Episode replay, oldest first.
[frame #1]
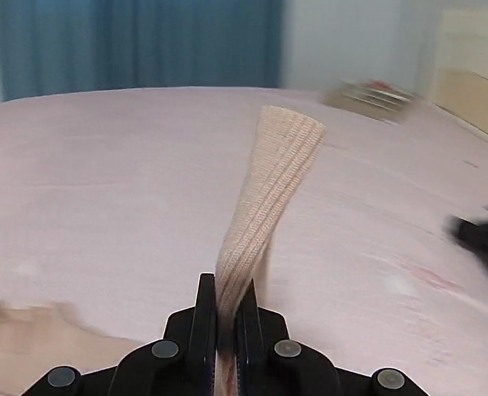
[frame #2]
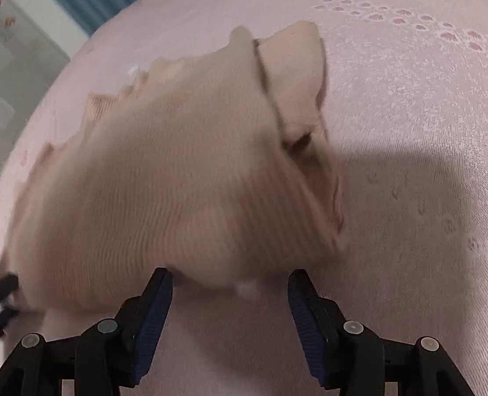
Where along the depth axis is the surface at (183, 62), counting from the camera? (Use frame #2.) 26 cm
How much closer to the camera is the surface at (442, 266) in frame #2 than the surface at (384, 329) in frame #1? 27 cm
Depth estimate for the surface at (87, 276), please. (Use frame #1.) 40 cm
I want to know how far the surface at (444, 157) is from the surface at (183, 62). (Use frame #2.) 26 cm
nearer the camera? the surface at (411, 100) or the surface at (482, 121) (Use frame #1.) the surface at (482, 121)
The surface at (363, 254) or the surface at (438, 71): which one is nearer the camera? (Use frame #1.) the surface at (363, 254)
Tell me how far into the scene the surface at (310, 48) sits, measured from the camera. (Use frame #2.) 17 cm
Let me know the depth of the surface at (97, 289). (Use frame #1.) 39 cm
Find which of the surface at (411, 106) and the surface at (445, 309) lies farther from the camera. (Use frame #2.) the surface at (411, 106)
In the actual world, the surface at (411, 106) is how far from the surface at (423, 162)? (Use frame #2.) 4 cm
